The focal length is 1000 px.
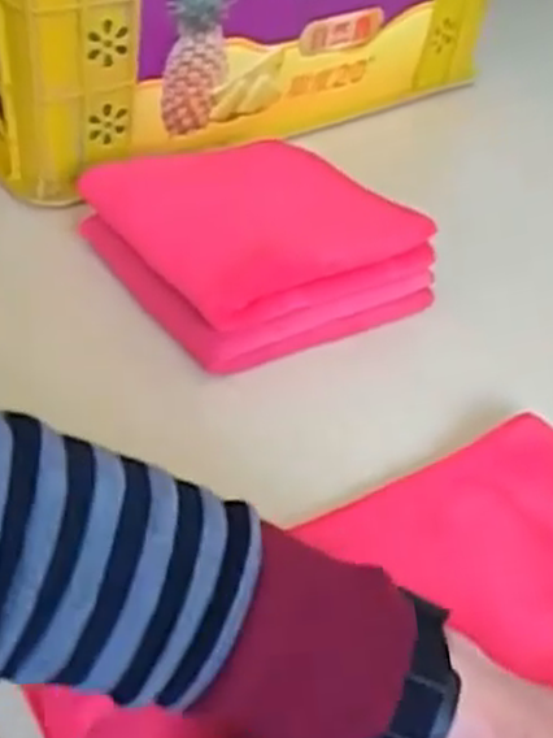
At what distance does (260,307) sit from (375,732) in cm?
28.3

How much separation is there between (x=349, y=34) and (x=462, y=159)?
1.884ft

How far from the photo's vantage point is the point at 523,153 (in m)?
1.410

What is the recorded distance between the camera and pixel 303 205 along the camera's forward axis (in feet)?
2.090

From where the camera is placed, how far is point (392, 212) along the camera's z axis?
63.6 cm

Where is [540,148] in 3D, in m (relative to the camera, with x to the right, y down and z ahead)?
(0.361, -0.302, 1.397)

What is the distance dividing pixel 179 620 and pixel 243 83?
53.7cm

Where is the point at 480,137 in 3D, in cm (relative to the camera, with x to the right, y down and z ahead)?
(27.5, -31.3, 137.4)

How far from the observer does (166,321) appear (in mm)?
595

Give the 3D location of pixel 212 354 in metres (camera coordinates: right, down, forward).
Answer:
(-0.037, -0.008, 0.569)

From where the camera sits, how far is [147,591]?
1.053 ft

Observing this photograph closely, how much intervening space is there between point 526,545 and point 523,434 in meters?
0.074

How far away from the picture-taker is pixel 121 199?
65.4 cm

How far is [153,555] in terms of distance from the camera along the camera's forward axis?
1.041ft

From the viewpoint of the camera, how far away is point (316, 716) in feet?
1.103

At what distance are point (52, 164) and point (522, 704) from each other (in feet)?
1.591

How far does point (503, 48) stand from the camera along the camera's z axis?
131.5cm
